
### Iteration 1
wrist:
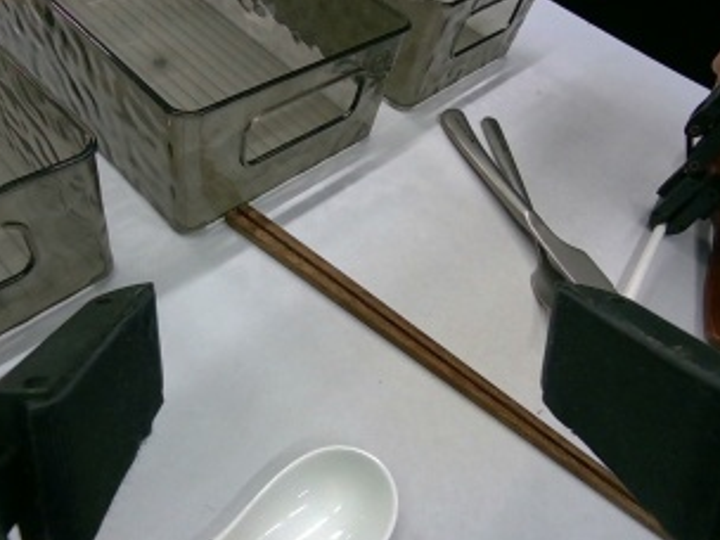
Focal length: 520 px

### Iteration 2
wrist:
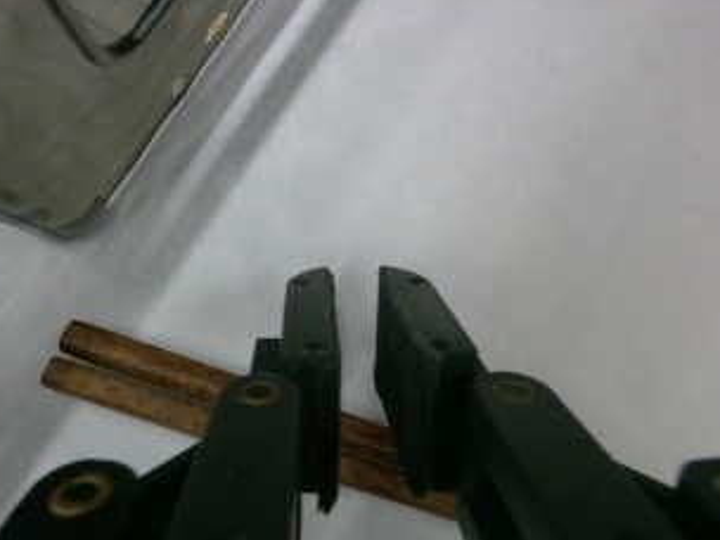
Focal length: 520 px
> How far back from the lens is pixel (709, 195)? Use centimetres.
13.6 centimetres
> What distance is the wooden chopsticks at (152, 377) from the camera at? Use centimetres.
11.4 centimetres
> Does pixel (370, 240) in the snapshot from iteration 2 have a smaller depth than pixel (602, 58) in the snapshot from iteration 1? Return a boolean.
true
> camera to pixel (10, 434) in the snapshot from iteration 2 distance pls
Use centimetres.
10.9 centimetres
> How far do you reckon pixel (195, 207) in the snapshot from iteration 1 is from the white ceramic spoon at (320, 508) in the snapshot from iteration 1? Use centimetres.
14.6 centimetres
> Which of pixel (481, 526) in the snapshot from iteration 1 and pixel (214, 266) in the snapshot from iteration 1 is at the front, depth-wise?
pixel (481, 526) in the snapshot from iteration 1
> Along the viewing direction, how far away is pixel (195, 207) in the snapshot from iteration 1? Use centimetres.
24.3 centimetres
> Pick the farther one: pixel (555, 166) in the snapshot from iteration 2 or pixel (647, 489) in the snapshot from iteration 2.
pixel (555, 166) in the snapshot from iteration 2
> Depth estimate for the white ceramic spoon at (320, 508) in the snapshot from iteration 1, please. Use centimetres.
19.6 centimetres
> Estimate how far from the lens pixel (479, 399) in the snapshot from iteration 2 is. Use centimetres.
7.2 centimetres
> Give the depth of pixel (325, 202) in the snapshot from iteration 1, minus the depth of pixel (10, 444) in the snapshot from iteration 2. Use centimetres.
18.6 centimetres
